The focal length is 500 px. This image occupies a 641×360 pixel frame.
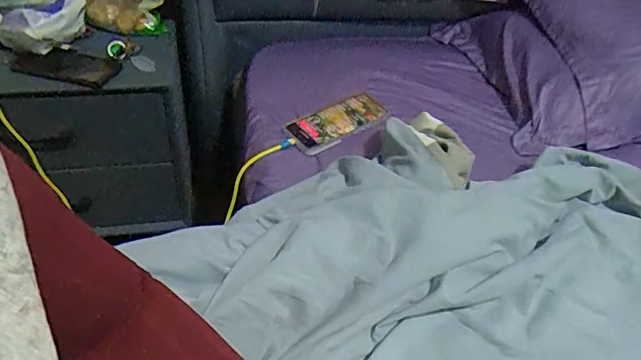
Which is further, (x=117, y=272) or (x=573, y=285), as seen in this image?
(x=573, y=285)

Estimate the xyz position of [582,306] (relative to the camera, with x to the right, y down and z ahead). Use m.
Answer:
(0.291, 0.141, 0.549)

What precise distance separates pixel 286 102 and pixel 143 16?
34.2 centimetres

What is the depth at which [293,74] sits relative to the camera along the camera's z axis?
100.0 cm

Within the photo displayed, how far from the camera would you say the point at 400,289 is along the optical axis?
52.7 centimetres

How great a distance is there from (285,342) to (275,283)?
0.233 ft

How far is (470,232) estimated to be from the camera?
1.831 feet

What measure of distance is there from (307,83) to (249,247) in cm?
54.4

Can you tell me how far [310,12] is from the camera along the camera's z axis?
41.57 inches

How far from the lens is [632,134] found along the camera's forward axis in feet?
2.805

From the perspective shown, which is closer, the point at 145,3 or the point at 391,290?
the point at 391,290

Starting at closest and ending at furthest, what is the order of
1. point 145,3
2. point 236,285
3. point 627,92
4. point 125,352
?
1. point 125,352
2. point 236,285
3. point 627,92
4. point 145,3

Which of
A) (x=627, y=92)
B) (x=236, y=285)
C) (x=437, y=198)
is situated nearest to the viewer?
(x=236, y=285)

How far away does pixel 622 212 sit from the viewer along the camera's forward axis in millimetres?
692

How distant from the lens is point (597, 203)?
0.701m

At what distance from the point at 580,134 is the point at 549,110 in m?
0.086

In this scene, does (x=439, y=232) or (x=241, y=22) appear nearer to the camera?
(x=439, y=232)

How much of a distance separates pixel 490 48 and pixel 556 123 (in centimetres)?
27.2

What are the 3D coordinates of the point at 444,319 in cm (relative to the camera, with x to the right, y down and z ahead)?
(13.5, 15.2, 53.7)

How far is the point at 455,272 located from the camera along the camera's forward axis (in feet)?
1.788

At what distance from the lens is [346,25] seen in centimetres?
109.5

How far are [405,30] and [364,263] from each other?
702 millimetres

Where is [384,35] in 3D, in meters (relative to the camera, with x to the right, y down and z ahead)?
(0.139, -0.312, 1.077)
